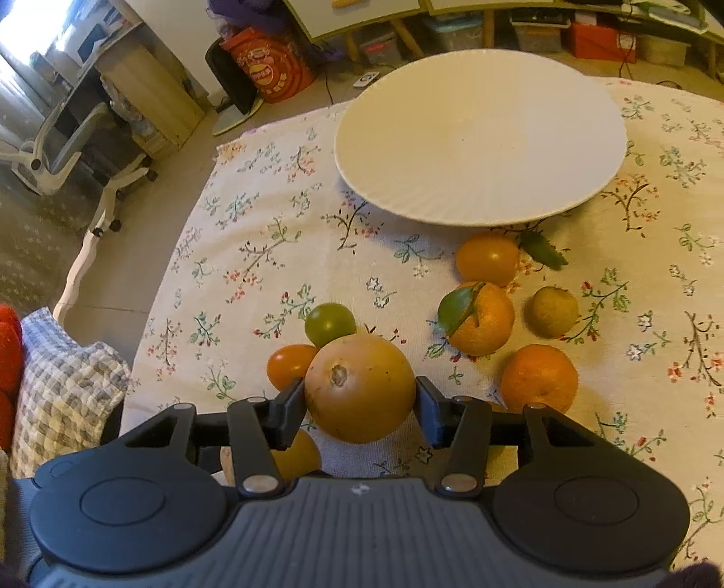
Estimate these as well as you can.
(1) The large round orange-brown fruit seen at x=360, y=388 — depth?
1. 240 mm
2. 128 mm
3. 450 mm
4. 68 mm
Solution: 2
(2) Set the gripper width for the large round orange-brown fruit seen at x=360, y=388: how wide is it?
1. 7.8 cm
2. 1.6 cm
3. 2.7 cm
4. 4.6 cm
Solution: 4
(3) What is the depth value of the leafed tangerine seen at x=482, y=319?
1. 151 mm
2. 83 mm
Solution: 1
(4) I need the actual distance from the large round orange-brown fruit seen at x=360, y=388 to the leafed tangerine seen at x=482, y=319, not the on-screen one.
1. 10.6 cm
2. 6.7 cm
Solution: 2
